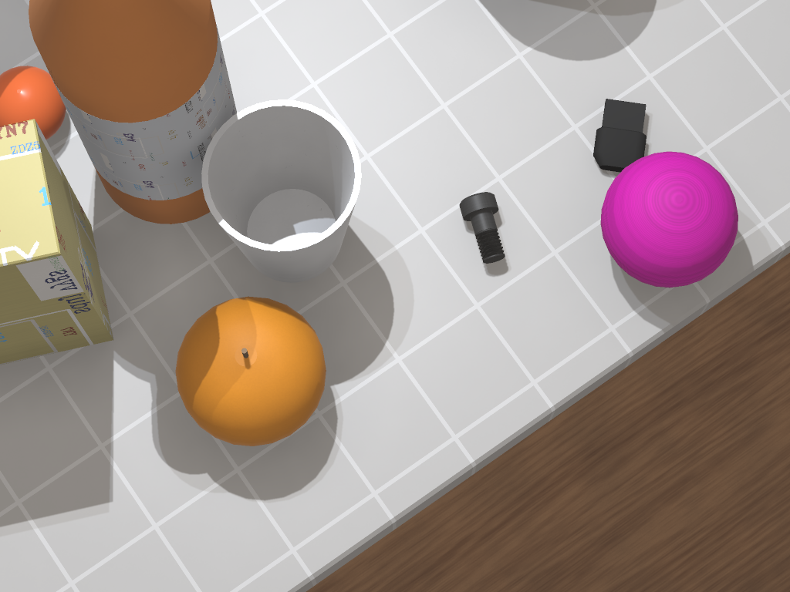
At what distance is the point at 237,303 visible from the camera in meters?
0.899

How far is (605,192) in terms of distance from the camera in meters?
0.970

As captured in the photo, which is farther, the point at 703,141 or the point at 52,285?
the point at 703,141

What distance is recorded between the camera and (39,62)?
989mm

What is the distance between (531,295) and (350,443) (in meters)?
0.118

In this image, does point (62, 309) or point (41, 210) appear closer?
point (41, 210)

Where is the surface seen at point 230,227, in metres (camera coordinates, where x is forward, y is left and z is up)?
(0.867, 0.075, 0.031)

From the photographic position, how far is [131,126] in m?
0.826

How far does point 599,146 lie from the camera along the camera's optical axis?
0.966 meters

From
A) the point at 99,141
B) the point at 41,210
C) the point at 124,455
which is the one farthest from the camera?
the point at 124,455

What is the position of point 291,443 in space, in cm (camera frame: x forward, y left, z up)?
(93.7, 5.1, -7.3)

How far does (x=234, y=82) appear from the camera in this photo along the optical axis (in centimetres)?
98.6

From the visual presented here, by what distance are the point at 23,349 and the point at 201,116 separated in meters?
0.162

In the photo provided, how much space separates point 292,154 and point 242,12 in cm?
10.7

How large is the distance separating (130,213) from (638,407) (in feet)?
2.665

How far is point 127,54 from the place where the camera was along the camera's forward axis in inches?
30.31

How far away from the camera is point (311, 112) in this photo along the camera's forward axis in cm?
88.2
